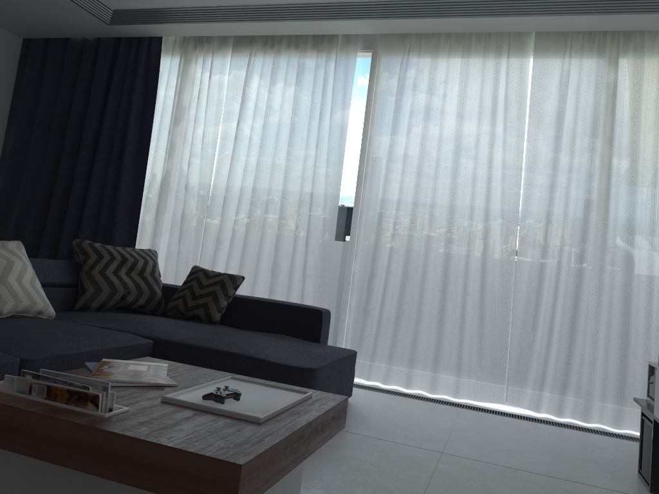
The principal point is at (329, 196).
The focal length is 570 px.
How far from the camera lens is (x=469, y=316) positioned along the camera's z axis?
12.6ft

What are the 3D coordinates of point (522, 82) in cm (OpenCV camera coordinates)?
(135, -80, 396)

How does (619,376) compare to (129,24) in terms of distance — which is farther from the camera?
(129,24)

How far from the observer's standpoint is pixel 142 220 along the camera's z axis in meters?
4.78

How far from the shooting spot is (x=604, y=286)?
142 inches

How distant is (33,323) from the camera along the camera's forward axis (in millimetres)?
2685

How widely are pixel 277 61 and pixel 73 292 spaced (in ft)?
7.62

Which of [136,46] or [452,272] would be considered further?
[136,46]

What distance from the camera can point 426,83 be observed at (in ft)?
13.7

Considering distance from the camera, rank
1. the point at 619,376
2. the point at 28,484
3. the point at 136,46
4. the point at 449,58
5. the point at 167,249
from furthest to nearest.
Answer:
the point at 136,46 → the point at 167,249 → the point at 449,58 → the point at 619,376 → the point at 28,484

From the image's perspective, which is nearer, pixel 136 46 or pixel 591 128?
pixel 591 128

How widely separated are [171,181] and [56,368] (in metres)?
2.69

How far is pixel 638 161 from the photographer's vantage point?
12.0ft

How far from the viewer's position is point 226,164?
467cm

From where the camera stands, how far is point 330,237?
4.27 m

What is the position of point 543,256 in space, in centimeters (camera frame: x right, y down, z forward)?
(139, 39, 370)

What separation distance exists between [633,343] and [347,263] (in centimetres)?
195

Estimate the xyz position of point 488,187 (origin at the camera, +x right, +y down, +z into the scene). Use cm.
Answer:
(108, -6, 388)

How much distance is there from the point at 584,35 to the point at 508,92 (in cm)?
62

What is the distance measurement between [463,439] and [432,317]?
116cm

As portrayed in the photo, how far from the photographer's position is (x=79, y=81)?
5.10m

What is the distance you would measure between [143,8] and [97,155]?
134 centimetres

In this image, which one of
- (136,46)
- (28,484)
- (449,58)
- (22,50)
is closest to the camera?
(28,484)
